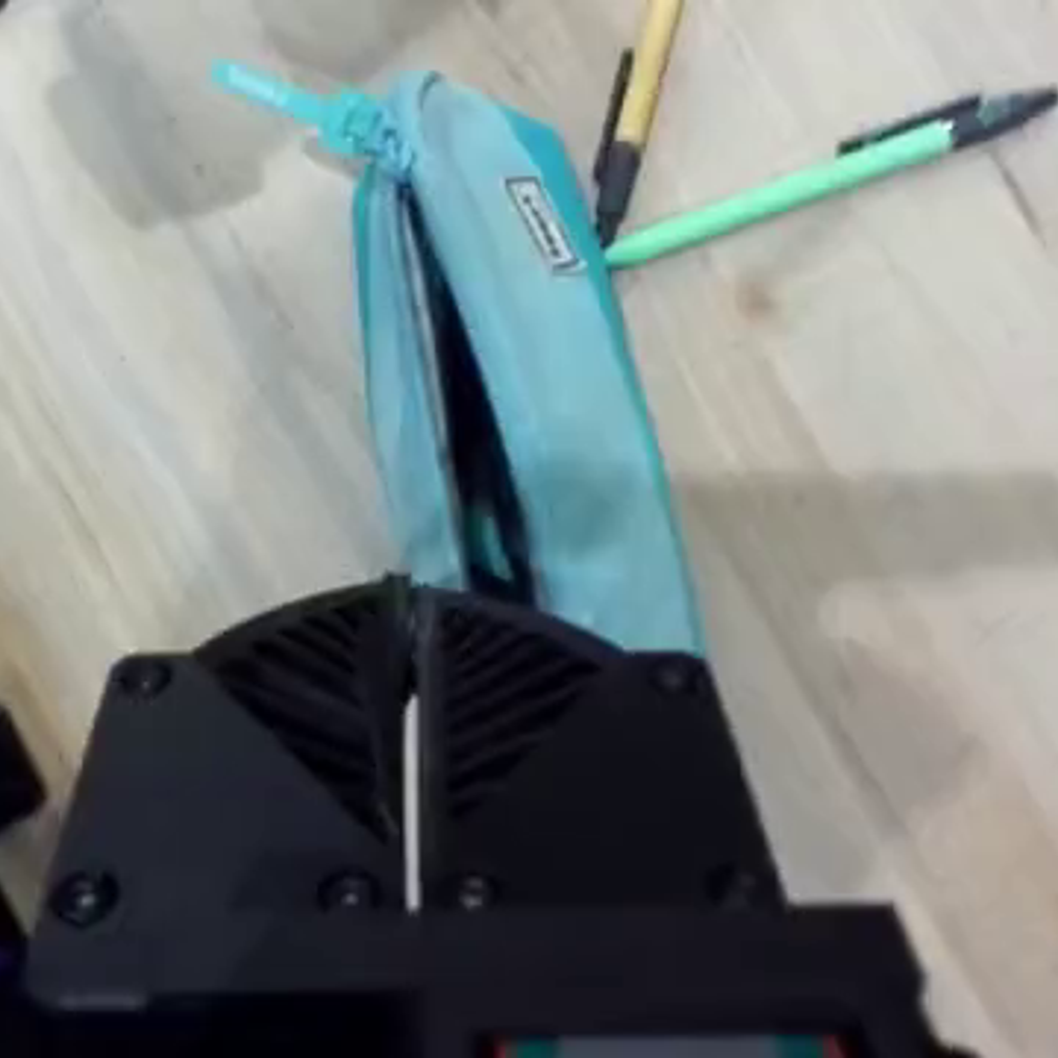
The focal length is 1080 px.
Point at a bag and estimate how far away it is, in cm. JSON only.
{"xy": [509, 383], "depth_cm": 29.1}
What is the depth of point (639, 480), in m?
0.323
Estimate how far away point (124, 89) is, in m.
0.403
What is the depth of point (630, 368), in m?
0.342
